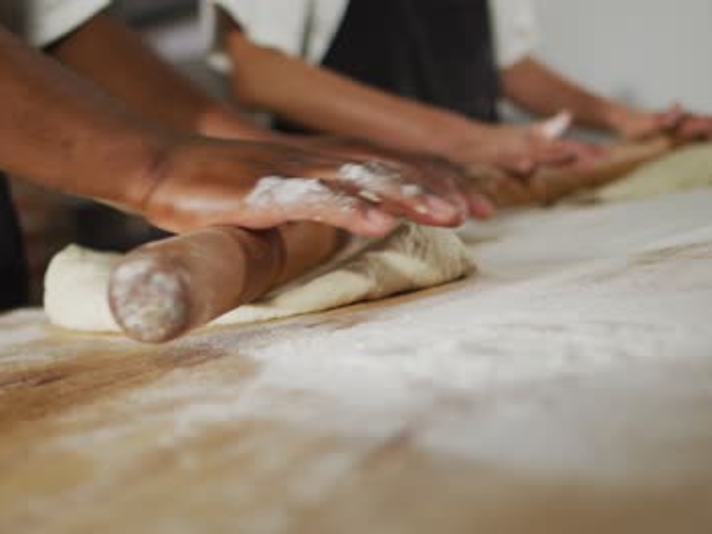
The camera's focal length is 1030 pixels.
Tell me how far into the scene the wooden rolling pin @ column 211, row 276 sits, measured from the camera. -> 51.3 cm
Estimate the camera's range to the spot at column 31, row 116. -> 63.2 cm
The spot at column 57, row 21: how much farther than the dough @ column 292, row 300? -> 30.8 cm
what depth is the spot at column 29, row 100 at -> 63.1 cm
